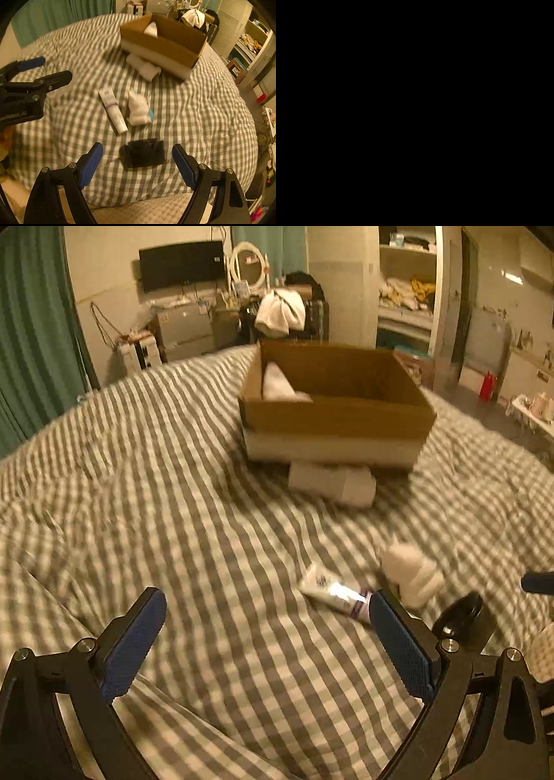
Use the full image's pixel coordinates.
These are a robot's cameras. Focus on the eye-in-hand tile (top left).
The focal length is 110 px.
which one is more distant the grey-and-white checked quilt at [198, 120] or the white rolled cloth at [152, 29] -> the white rolled cloth
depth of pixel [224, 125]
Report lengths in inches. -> ~8.3 inches
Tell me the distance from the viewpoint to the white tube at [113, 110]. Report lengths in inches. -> ~8.1 inches
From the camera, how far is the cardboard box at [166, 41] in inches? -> ~7.1 inches
